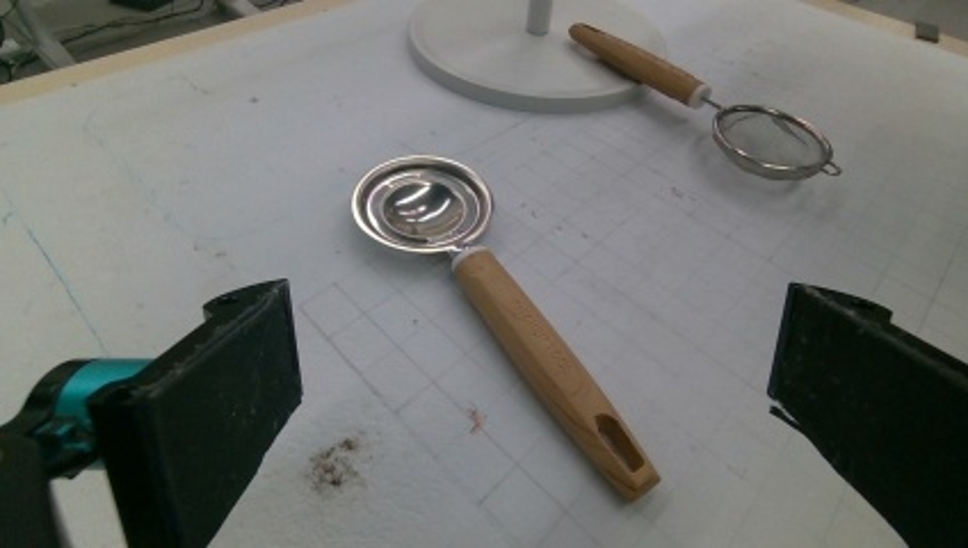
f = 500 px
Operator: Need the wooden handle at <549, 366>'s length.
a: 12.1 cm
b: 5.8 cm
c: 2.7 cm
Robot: a: 12.1 cm
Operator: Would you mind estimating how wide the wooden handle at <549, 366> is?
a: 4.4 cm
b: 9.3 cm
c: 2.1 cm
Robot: c: 2.1 cm
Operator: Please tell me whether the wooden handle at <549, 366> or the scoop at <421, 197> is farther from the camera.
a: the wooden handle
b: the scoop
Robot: b: the scoop
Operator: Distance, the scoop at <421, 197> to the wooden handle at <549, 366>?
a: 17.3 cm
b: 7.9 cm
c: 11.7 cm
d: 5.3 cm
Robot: c: 11.7 cm
